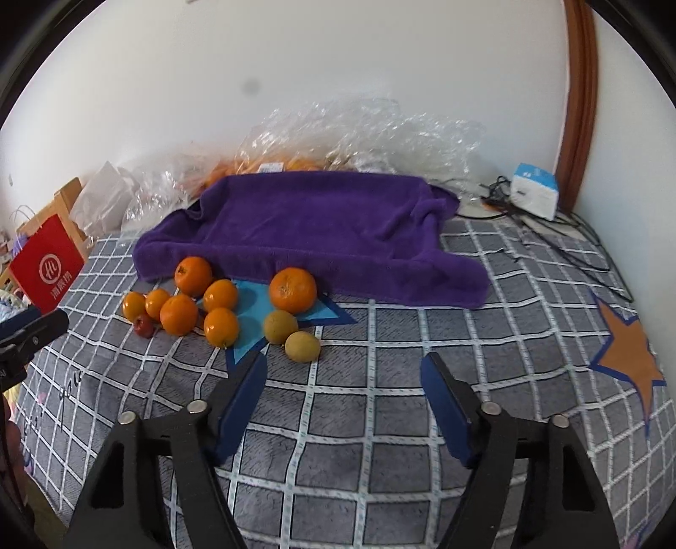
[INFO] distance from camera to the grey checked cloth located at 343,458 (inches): 5
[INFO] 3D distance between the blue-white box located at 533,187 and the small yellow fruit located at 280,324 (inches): 17
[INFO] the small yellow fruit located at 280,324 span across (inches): 1
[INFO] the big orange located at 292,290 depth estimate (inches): 8
